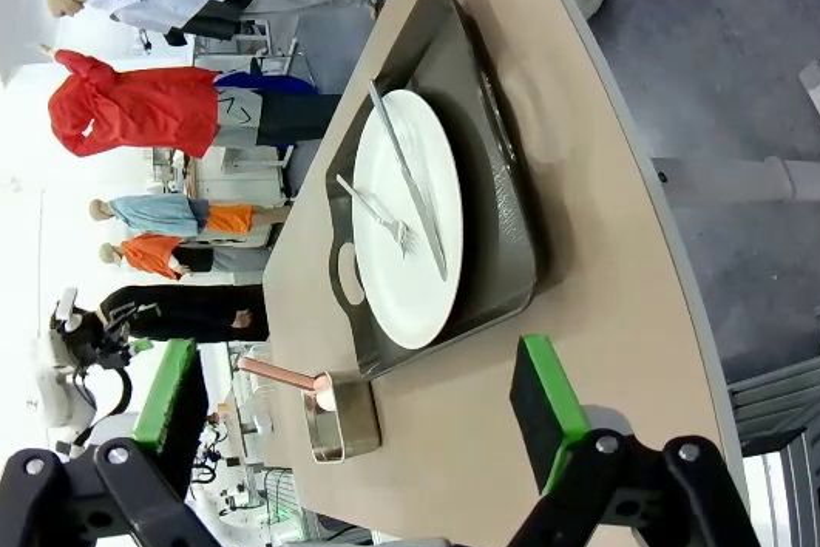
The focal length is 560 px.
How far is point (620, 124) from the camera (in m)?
0.314
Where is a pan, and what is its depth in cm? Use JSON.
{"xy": [340, 416], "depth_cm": 67.5}
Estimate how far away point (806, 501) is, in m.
0.401
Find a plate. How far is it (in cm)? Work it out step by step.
Location: (408, 217)
Edges: (393, 92), (421, 347)
Apparent span = sqrt((421 - 393)**2 + (347 - 92)**2) = 257 px
Physical span ~ 25.2 cm
Depth = focal length * physical span / apparent span = 560 * 25.2 / 257 = 54.9 cm
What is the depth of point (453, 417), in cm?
51.7
